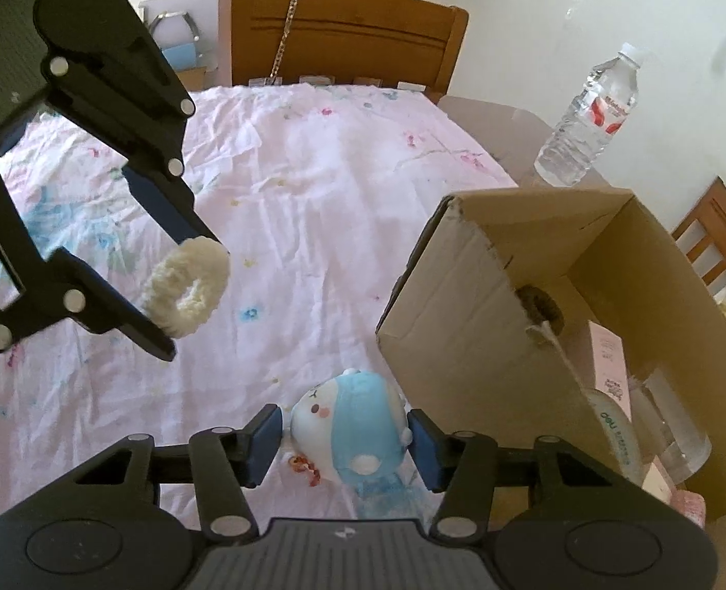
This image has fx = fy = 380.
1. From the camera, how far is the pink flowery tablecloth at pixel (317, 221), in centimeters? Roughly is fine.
26
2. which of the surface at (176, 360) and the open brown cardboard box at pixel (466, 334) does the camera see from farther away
surface at (176, 360)
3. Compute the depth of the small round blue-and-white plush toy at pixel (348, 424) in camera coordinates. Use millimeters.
125
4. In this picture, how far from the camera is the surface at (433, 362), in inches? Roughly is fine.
7
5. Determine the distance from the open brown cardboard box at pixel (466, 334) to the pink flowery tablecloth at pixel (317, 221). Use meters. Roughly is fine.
0.15
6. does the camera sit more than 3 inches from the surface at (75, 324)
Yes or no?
yes
